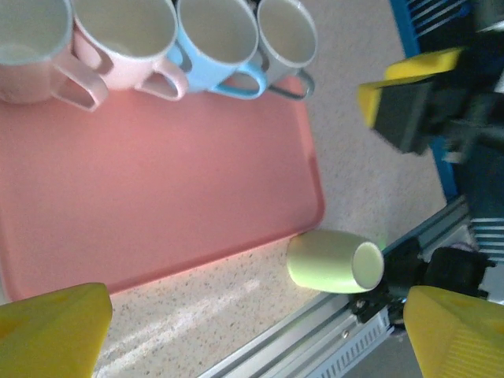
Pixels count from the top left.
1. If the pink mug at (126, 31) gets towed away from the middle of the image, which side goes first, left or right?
Left
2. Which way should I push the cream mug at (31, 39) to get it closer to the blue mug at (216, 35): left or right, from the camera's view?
Right
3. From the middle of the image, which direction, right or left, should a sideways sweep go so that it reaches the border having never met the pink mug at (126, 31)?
Right
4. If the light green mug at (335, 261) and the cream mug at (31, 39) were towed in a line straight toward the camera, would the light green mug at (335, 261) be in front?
No
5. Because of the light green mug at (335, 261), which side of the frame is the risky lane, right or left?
Right
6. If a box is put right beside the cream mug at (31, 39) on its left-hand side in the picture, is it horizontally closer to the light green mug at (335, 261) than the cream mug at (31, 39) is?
No
